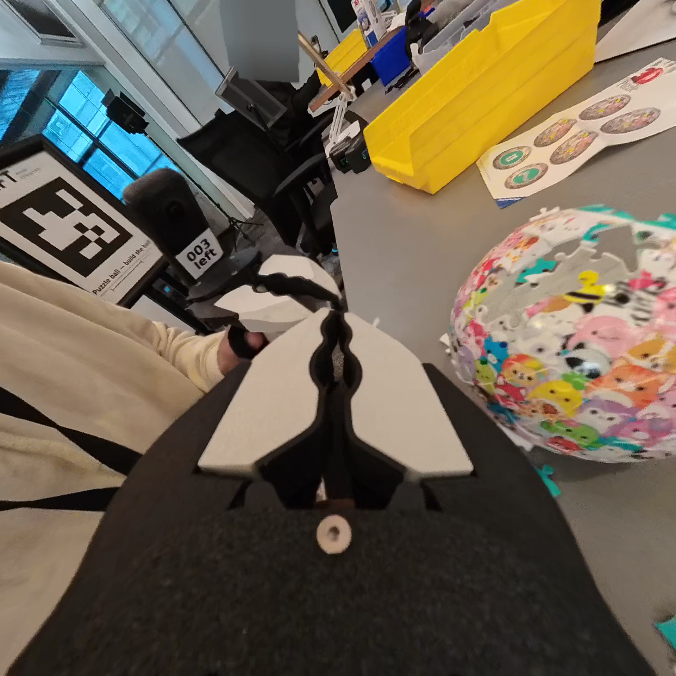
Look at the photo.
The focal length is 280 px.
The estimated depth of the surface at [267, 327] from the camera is 7.3 in.
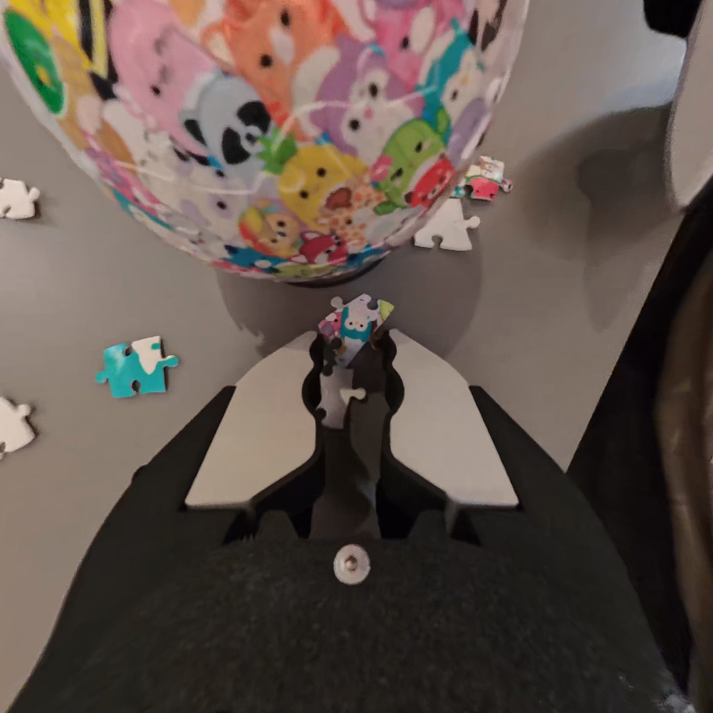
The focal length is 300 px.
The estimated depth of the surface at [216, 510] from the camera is 2.4 in.
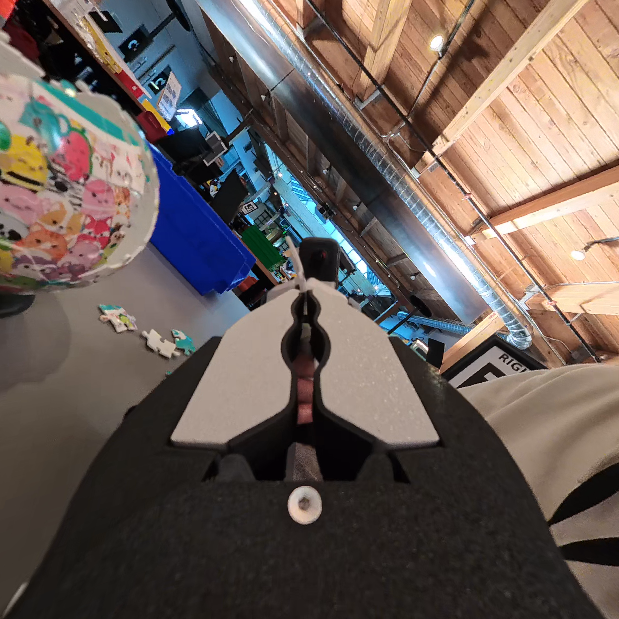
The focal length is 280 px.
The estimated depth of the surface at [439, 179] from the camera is 156.9 in.
